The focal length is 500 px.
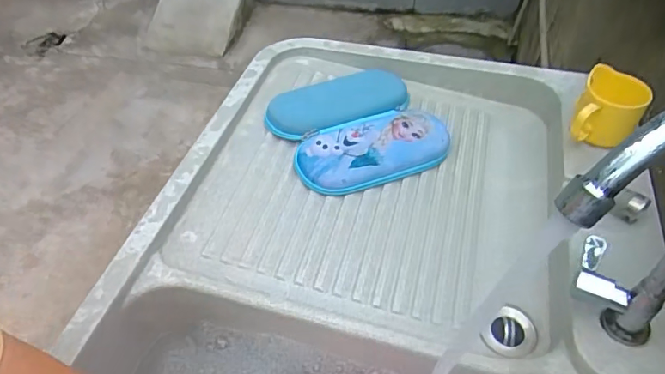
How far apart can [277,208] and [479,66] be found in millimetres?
415

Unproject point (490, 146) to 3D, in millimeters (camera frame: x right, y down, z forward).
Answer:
(234, -61, 744)

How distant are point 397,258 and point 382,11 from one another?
6.219ft

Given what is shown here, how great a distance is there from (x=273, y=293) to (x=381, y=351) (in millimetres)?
132

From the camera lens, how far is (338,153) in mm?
660

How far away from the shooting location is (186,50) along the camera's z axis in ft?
6.757

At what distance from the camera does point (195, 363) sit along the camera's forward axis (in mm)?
548

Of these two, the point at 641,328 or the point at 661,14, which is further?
the point at 661,14

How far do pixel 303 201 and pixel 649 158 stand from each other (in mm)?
433

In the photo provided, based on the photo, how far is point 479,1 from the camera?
216.8 centimetres

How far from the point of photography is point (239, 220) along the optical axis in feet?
1.993

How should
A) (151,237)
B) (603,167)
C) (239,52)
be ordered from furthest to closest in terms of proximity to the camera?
1. (239,52)
2. (151,237)
3. (603,167)

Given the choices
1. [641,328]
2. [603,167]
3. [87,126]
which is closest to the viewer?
[603,167]

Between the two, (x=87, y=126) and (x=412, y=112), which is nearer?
(x=412, y=112)

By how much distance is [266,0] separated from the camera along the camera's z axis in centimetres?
219.1

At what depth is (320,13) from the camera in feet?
7.570

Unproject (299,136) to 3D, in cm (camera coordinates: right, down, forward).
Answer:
(-4.6, -6.9, 69.2)

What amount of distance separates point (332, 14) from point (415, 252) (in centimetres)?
191.4

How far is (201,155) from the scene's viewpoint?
0.642 meters

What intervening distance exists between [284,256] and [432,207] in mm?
208

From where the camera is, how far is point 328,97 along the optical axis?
0.719 m

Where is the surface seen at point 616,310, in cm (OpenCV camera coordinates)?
(26.0, 11.4, 46.0)

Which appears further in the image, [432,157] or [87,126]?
[87,126]
